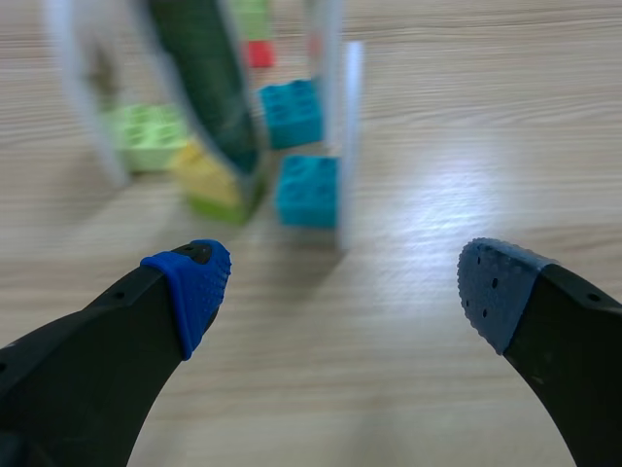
[request] camera distance: the green block at (146, 136) less than the red block at (259, 53)? True or false?
[reply] true
[request] Point (341, 37) and the yellow block at (206, 180): which one is nearer to the camera?
[reply] The yellow block at (206, 180) is closer.
[request] What distance is the teal block at (308, 191) from the camera at?
[reply] Its depth is about 195 mm.
